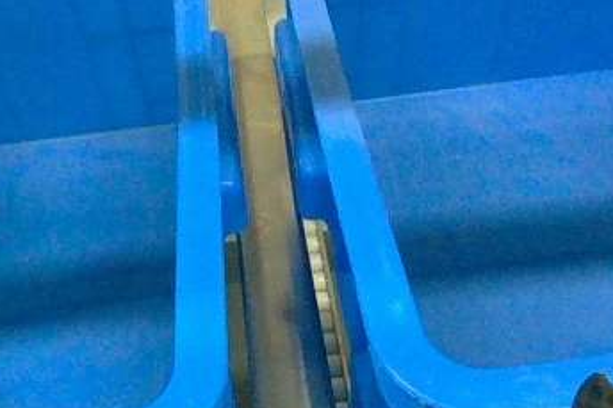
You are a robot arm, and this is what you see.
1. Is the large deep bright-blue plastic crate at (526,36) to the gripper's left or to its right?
Right
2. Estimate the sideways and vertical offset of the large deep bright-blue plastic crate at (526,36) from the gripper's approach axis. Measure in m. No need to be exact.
Right 0.19 meters, then down 0.05 meters
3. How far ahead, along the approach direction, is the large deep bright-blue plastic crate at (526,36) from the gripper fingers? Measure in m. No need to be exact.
0.40 meters
